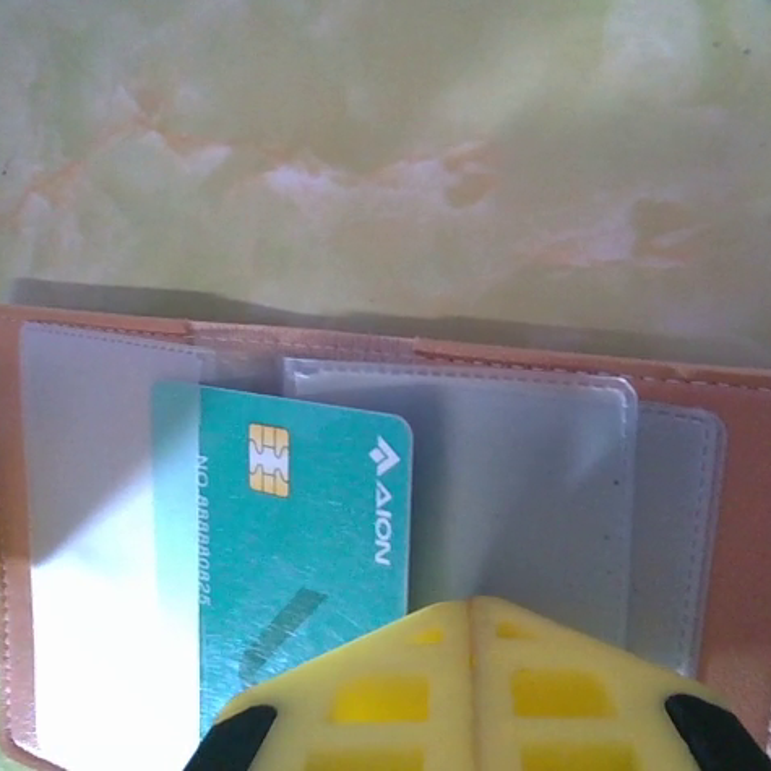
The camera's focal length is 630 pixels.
Q1. To reach the gold chip, does the open card holder at (770, 529) need to go left or right, judging by the image?
A1. Left.

Q2. The open card holder at (770, 529) is the target. Which way does the green card have to move in the image to reach it, right or left?
A2. Right.

